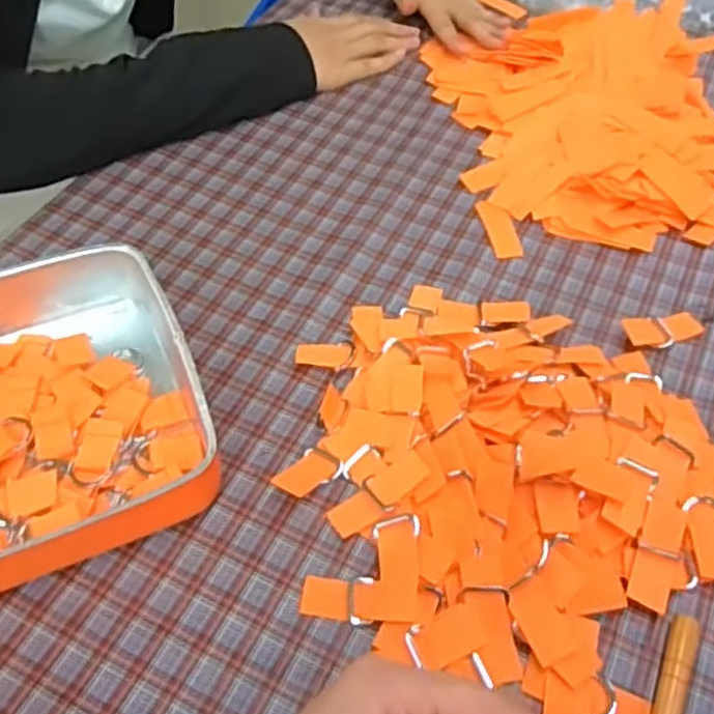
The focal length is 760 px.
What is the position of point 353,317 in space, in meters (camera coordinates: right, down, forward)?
(-0.002, -0.027, 0.502)

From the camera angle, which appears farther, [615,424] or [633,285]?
[633,285]

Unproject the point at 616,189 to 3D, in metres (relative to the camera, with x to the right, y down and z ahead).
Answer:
(0.192, -0.125, 0.562)

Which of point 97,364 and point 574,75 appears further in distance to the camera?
point 574,75

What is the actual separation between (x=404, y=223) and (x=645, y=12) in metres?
0.317

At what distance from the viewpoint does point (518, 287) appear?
52.9 centimetres

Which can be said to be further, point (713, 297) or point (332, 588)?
point (713, 297)

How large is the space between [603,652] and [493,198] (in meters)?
0.331

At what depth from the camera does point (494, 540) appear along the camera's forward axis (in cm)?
39.3

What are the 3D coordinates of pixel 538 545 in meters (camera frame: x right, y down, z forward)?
(0.093, 0.096, 0.391)

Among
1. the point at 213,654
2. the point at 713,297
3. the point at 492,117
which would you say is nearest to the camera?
the point at 213,654

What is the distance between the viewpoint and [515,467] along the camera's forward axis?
0.402m

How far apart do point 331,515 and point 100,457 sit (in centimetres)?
13.1

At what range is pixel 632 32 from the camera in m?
0.650

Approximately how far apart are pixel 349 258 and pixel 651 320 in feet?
0.687

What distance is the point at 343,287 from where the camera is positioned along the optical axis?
1.722ft

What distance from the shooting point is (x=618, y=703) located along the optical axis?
364 mm

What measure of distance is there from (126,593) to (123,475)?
6.4 cm

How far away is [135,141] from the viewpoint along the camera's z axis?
599 millimetres

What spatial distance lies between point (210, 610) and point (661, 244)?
0.402 metres

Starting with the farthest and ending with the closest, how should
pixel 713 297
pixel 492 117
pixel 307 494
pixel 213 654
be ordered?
1. pixel 492 117
2. pixel 713 297
3. pixel 307 494
4. pixel 213 654

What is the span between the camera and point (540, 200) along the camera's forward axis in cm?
56.5

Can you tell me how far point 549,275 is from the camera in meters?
0.536
